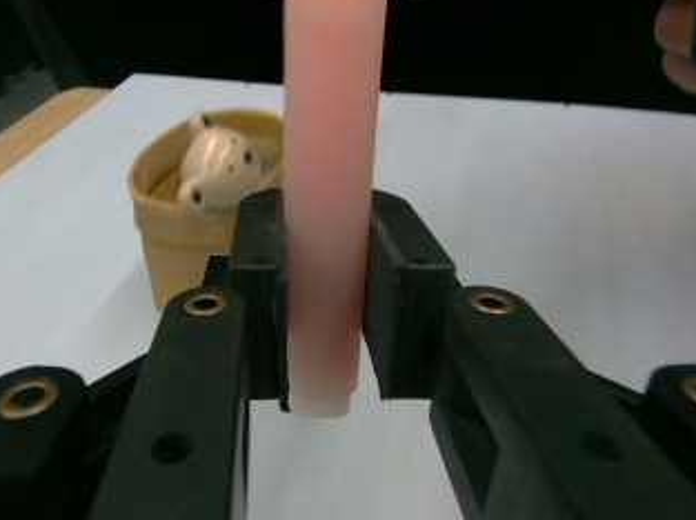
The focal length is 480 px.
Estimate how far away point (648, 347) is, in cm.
19.8
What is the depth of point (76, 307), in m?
0.26
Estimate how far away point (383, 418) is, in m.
0.19
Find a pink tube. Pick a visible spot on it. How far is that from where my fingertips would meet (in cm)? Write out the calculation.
Where the fingertips would meet: at (328, 262), depth ≈ 11.2 cm
Pink tube: at (334, 14), depth ≈ 8.0 cm
Forward = object depth - fingertip depth = 8.0 - 11.2 = -3.2 cm
Right of the fingertips ≈ -0.2 cm
Down from the fingertips ≈ -4.2 cm
Straight-line distance = sqrt(forward^2 + right^2 + down^2) = sqrt((-3.2)^2 + (-0.2)^2 + (-4.2)^2) = 5.3 cm
